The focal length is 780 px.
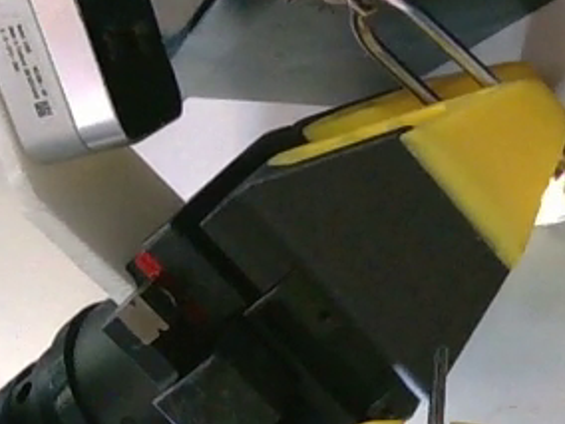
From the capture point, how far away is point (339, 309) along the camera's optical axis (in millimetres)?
158

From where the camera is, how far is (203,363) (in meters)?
0.16

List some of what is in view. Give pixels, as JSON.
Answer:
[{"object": "key", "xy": [436, 403]}]

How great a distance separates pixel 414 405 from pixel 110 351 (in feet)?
0.24

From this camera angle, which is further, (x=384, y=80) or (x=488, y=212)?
(x=384, y=80)

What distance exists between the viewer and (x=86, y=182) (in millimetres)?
180

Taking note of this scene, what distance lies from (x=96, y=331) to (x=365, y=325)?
0.244 ft

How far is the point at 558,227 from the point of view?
0.643 feet

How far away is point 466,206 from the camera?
5.89 inches

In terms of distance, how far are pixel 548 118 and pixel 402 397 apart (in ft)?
0.22

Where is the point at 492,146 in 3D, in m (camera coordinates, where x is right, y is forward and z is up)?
(0.042, 0.154, 0.013)

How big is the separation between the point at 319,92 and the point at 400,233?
13.0cm

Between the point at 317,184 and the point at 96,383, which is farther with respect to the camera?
the point at 96,383

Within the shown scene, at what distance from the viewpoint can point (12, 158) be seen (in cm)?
16.9

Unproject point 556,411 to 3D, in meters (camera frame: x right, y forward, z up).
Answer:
(0.072, 0.198, -0.052)

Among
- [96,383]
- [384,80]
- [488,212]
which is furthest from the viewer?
[384,80]

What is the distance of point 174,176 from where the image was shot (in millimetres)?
611

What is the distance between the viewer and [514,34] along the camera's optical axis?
214 millimetres
